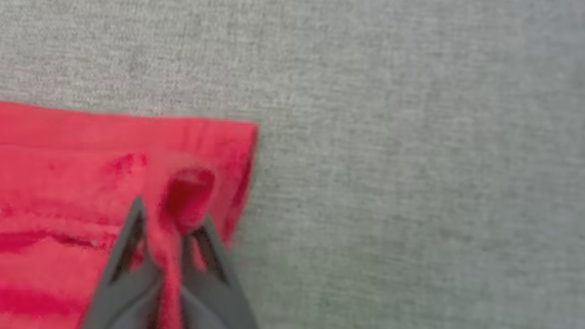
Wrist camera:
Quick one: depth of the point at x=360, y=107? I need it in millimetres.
approx. 147 millimetres
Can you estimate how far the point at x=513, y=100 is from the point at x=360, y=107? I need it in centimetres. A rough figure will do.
approx. 4 centimetres
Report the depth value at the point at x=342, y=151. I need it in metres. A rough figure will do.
approx. 0.14 metres
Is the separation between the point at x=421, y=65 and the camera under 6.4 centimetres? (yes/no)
no
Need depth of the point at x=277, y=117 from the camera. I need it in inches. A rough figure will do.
approx. 6 inches
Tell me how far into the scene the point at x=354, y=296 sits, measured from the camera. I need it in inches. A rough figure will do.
approx. 5 inches
